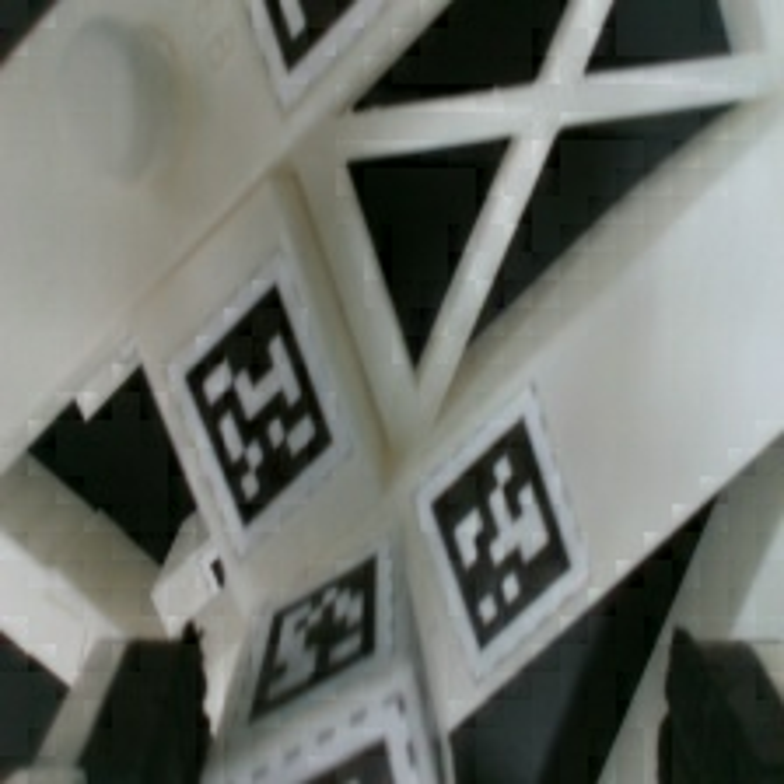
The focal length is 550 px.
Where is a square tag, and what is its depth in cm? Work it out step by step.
Location: (495, 519)
Edge pixels: (435, 555), (569, 514)
Apparent size = sqrt((569 - 435)**2 + (555 - 514)**2) = 140 px
True size ~ 2.6 cm
Distance from the camera = focal length * true size / apparent size = 550 * 2.6 / 140 = 10.2 cm
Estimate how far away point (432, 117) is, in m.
0.105
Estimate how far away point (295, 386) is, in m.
0.104
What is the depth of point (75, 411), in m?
0.208
